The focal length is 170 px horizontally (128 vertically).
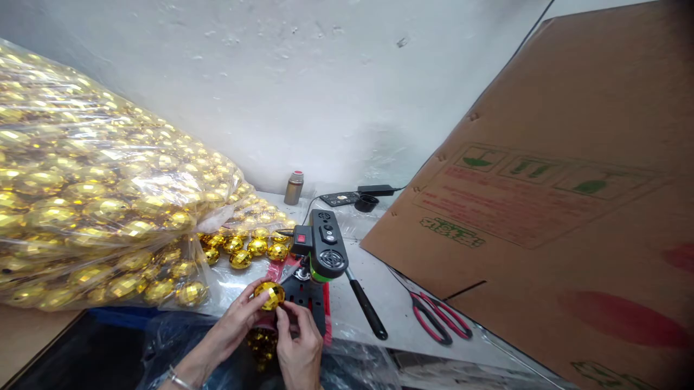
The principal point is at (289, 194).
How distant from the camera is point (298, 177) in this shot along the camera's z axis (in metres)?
0.66

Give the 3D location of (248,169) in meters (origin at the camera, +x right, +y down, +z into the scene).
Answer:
(-0.191, -0.157, 0.794)

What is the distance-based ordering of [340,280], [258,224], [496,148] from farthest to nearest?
[258,224]
[340,280]
[496,148]

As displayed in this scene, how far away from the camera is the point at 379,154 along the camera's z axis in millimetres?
706

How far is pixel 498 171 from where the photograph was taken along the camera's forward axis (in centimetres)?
29.4

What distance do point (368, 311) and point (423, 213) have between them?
33.9cm

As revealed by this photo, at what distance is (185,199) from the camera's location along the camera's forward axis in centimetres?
31.9

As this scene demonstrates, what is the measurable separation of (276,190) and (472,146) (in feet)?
2.21

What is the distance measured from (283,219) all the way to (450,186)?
1.462ft

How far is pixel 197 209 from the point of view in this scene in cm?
34.0

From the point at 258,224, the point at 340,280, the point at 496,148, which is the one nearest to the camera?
the point at 496,148

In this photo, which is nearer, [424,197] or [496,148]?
[496,148]

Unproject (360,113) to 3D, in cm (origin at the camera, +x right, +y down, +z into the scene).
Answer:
(25.4, -38.3, 60.2)

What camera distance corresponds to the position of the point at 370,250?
52.5cm

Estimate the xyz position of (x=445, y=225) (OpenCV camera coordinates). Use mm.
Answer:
(349, 91, 377)

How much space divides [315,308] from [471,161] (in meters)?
0.49

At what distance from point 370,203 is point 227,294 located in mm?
488

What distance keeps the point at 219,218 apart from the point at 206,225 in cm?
3.2

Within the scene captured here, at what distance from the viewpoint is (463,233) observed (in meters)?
0.36

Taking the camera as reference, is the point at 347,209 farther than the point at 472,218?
Yes

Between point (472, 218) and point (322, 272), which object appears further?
point (472, 218)

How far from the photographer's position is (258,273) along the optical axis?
42.6 centimetres

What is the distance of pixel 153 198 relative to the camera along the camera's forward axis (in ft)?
0.96
